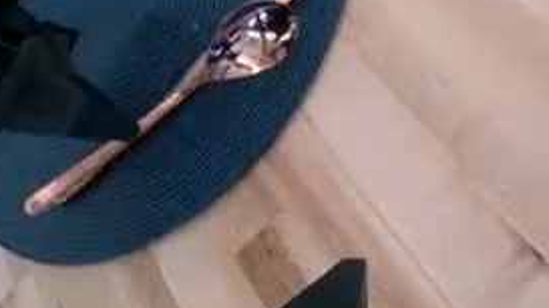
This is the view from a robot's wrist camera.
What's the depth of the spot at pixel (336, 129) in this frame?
approximately 0.384 metres
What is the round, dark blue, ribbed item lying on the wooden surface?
A placemat
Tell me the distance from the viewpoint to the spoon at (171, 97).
approximately 0.470 metres
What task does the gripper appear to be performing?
The gripper appears to be picking up or putting down a spoon.
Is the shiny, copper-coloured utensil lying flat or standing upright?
The utensil is lying flat.
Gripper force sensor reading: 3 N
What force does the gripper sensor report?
The gripper sensor reports a force of 3 N.
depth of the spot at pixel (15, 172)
approximately 0.542 metres
